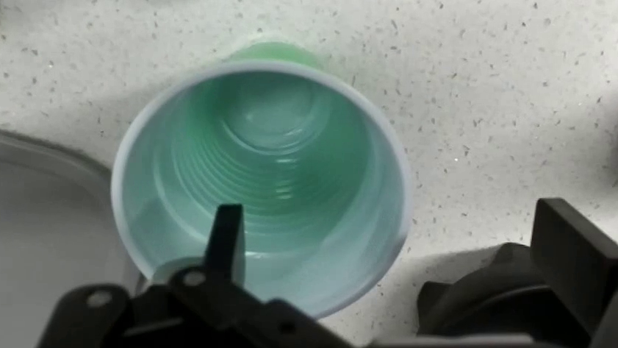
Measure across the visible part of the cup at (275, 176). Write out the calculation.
Physical span ≈ 8.9 cm
Edges: (120, 144), (410, 205)
Span in the image = √((410 - 120)² + (205 - 144)²) = 296 px
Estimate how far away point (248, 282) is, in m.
0.198
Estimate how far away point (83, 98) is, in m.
0.275
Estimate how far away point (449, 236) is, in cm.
30.6
